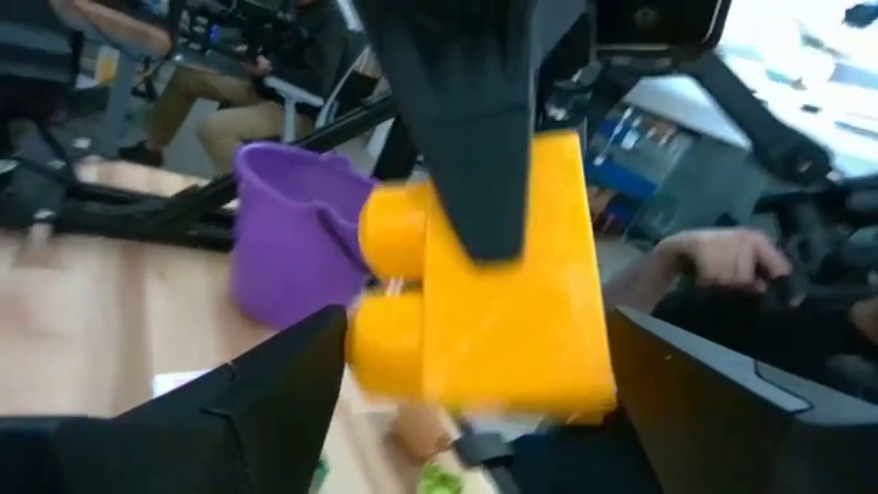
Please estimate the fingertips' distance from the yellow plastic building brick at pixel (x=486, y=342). 1.4 cm
